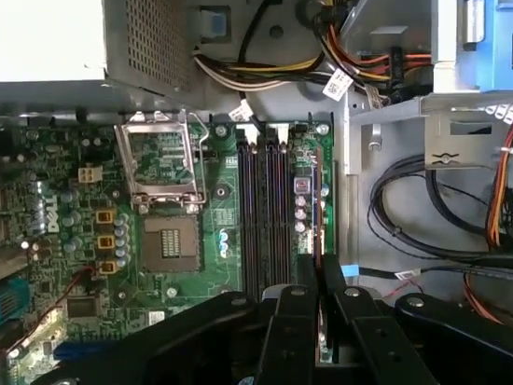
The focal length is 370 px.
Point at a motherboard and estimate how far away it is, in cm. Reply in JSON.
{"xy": [121, 254], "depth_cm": 25.6}
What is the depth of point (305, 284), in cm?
13.0
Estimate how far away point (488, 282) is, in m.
0.287
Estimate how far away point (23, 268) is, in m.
0.262
